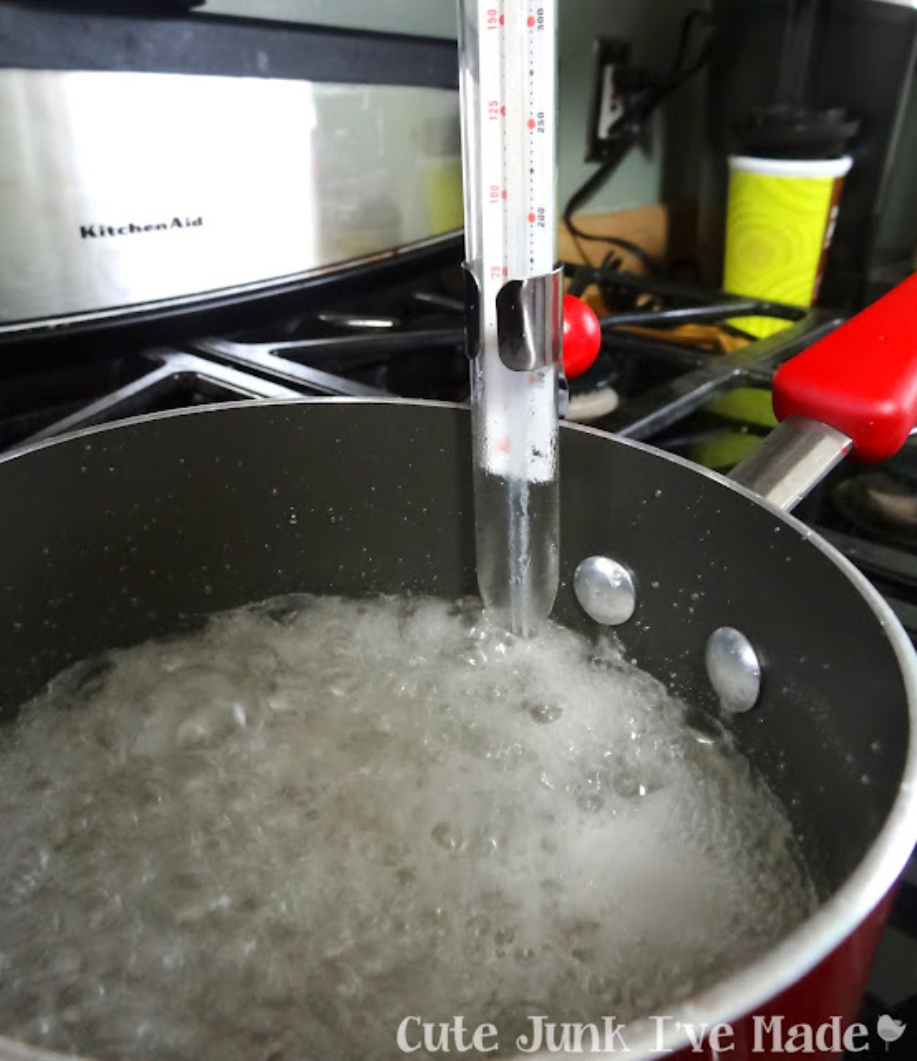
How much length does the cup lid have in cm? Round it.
Roughly 10 cm.
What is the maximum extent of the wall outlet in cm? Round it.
Estimated 11 cm.
